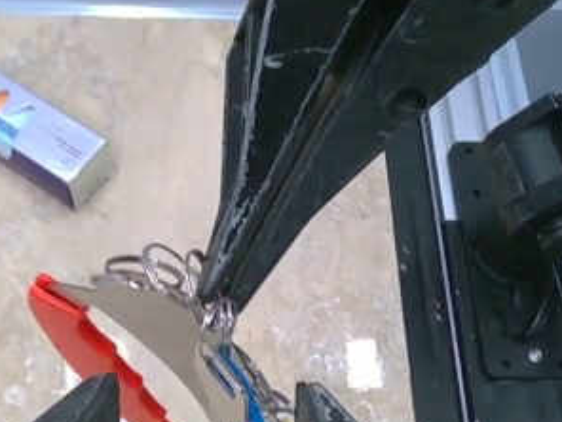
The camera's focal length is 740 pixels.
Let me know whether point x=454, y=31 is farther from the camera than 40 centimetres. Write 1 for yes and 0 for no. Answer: 0
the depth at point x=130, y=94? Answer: 63 centimetres
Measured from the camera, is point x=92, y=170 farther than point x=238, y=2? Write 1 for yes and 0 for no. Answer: 0
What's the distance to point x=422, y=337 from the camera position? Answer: 54 centimetres
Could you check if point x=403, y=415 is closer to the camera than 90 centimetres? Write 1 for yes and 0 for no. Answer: 1
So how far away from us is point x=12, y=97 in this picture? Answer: 56 centimetres
